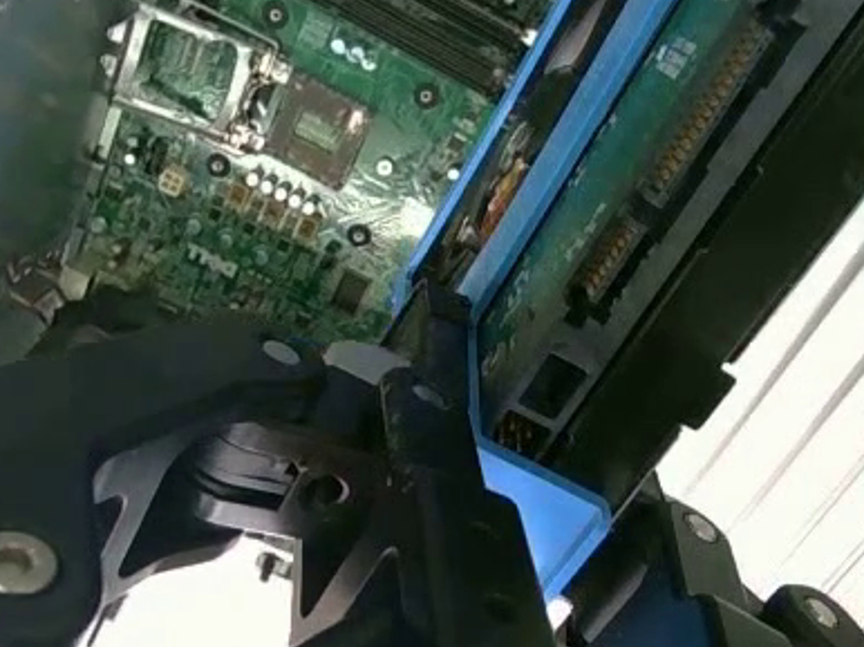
> I'm curious how wide the square chip @ (321, 128) is. Measure in centimeters. Number only.
4.0
> How far from the camera would you say the square chip @ (321, 128) is in centimeters? Number only.
41.5
